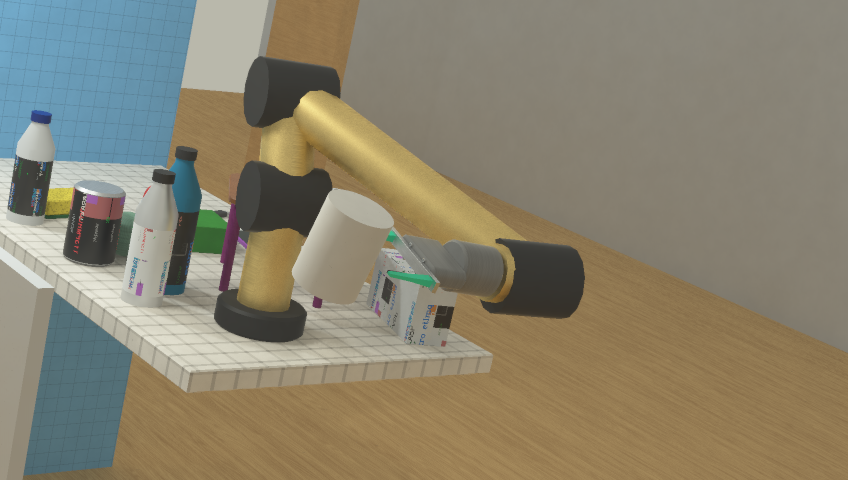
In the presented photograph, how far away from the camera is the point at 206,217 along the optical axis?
2.416m

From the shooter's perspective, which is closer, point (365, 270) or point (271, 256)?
point (365, 270)

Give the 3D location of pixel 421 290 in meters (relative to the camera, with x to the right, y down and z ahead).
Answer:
(-0.004, 0.071, 2.134)

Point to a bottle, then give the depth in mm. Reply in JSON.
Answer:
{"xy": [32, 172], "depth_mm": 2287}

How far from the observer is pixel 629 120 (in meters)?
5.903

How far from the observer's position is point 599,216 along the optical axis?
601.6 centimetres

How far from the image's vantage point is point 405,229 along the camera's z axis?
217.70 inches

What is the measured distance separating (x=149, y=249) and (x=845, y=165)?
3.659m

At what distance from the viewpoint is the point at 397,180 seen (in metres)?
1.952

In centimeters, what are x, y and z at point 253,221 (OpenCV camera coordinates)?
(-22.2, -2.4, 198.7)

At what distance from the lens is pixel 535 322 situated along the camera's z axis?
4718 millimetres

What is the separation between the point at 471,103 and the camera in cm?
654.5

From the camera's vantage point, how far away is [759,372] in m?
4.725

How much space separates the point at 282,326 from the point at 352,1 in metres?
3.183

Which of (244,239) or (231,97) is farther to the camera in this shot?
(231,97)

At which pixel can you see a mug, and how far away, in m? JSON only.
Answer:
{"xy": [342, 247], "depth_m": 1.703}

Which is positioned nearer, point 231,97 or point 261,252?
point 261,252

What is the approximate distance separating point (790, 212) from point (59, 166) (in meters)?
3.293

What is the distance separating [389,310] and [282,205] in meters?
0.303
